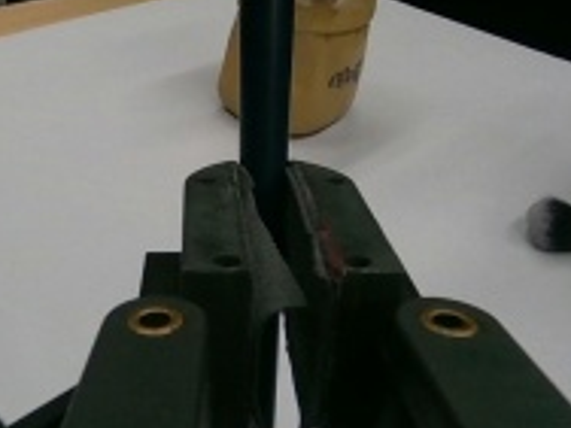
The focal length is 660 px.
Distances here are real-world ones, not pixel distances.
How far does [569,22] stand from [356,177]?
1.982ft

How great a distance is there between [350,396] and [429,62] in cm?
43.9

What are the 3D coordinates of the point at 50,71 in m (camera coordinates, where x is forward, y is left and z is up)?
(0.390, 0.146, 0.088)

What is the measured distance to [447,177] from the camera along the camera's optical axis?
1.181 feet

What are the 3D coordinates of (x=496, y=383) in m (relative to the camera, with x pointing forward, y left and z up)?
(0.065, -0.019, -0.016)

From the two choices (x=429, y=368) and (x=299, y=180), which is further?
(x=299, y=180)

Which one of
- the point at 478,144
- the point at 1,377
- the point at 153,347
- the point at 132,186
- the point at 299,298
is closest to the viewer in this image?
the point at 153,347

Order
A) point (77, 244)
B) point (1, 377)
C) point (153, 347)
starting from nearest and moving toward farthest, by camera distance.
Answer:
point (153, 347) < point (1, 377) < point (77, 244)

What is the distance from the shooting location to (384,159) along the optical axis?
14.38 inches

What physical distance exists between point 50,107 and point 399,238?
0.655ft

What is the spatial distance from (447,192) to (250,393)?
281mm

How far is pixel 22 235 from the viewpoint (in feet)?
0.868

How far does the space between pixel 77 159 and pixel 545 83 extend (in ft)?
1.112

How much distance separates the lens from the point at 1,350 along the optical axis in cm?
21.6

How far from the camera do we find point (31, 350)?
0.717 ft

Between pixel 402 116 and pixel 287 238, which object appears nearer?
pixel 287 238

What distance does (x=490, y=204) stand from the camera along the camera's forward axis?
0.344 metres

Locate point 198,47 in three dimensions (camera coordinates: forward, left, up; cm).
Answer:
(45.3, 6.1, 11.7)

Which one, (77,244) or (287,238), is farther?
(77,244)

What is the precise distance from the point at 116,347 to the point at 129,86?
34.5 cm

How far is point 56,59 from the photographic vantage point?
405 mm

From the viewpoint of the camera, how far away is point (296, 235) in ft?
0.317

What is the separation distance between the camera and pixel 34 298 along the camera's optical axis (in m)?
0.237
